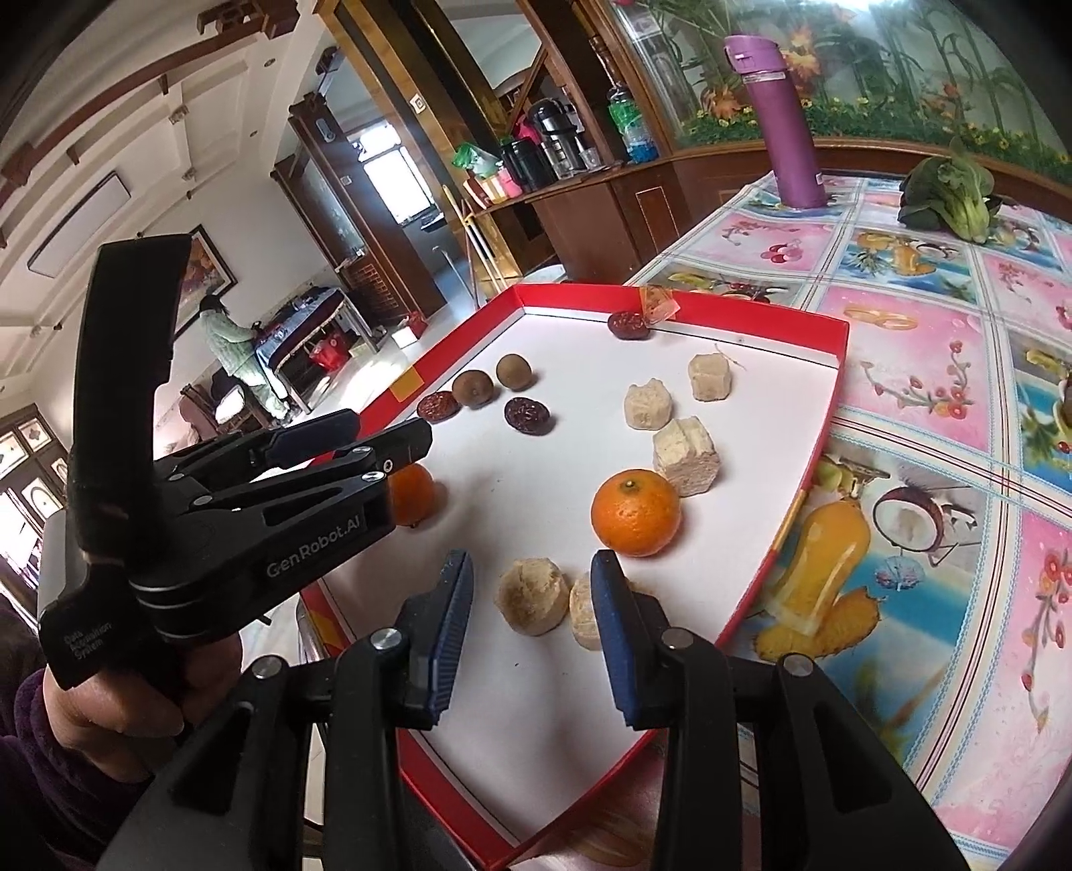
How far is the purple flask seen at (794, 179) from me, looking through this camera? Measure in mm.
Approximately 321 mm.
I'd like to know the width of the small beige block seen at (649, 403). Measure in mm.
Approximately 23 mm.
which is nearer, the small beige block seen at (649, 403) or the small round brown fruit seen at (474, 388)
The small beige block.
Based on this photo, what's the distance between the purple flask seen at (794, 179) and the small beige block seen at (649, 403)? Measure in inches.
Approximately 15.9 in.
